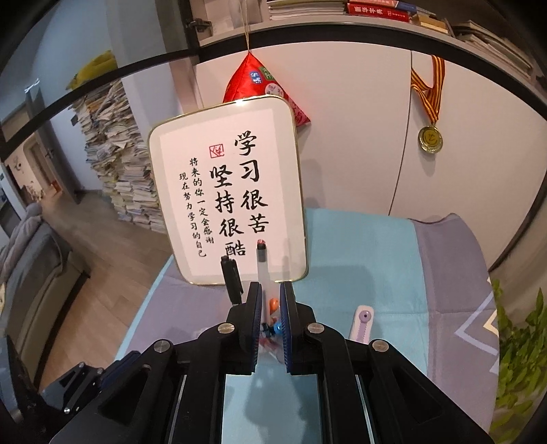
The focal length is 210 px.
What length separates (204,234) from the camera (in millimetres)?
274

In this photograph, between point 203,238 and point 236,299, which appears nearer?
point 236,299

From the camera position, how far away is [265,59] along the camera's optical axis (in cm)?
35.1

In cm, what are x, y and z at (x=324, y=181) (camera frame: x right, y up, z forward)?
(14.5, 14.2, 55.5)

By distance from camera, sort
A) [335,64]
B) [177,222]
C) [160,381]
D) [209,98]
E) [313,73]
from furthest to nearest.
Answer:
[209,98], [313,73], [335,64], [177,222], [160,381]

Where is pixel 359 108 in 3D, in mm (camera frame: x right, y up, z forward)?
(192, 276, 375)

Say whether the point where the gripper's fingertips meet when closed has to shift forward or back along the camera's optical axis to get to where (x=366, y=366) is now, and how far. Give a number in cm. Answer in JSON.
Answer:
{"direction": "back", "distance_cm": 6.8}

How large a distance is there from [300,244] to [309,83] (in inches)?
14.15

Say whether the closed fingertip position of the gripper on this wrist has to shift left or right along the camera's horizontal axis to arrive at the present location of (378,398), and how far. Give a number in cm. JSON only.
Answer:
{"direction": "right", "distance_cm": 3.2}

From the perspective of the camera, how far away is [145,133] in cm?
54.3

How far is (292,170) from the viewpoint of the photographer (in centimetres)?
23.5

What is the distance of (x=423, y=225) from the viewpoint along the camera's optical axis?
1.054ft

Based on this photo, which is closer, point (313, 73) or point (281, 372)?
point (281, 372)

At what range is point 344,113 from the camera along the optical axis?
0.398 meters

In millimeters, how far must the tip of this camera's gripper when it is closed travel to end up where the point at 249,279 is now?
170

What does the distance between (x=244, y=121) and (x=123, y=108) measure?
0.683 meters

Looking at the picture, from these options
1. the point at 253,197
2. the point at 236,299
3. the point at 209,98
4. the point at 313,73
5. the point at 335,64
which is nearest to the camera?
the point at 236,299

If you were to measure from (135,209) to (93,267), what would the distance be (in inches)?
22.83

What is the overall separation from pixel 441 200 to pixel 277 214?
0.500m

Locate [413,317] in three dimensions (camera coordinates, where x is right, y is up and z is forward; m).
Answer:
(0.191, -0.114, 0.220)

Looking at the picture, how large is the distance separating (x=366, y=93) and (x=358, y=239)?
31.4 centimetres

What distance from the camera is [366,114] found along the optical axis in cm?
38.0

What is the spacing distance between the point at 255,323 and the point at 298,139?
0.493m

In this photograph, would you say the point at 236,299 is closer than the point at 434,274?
Yes

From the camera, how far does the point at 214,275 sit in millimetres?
298

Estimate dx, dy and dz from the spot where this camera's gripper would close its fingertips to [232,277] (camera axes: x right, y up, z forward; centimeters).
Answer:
(-3.6, -0.2, 5.3)

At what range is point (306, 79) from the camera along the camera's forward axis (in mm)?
365
